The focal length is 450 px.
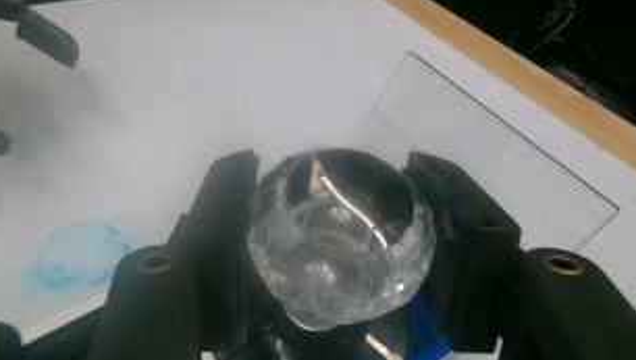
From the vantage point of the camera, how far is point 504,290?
76 mm

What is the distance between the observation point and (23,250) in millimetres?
242

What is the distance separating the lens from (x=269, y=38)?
1.426ft

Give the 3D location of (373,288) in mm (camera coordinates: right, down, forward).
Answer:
(9, 19, 79)

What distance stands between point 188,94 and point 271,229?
300 millimetres

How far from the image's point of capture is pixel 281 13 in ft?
1.552

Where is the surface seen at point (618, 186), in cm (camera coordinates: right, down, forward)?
(23.1, 0.5, 35.8)

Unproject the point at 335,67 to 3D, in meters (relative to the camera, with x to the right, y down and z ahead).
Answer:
(0.016, -0.103, 0.416)

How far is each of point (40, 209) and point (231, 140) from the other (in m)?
0.131

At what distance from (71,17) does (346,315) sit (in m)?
0.440

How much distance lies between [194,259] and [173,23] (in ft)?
1.335

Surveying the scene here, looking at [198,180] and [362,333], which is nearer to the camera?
[362,333]

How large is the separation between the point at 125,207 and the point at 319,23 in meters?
0.290

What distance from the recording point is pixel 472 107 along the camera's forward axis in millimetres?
248

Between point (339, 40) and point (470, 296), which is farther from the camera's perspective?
point (339, 40)

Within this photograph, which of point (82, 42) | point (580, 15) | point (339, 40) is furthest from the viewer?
point (580, 15)

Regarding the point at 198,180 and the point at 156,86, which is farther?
the point at 156,86

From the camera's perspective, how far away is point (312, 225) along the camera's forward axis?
81 millimetres

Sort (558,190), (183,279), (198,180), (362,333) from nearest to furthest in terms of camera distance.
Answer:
(183,279) < (362,333) < (558,190) < (198,180)

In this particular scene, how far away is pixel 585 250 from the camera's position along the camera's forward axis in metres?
0.307

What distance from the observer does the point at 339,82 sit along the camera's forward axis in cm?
40.1

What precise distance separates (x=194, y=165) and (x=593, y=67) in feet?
6.327

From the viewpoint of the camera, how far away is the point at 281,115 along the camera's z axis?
0.357 metres
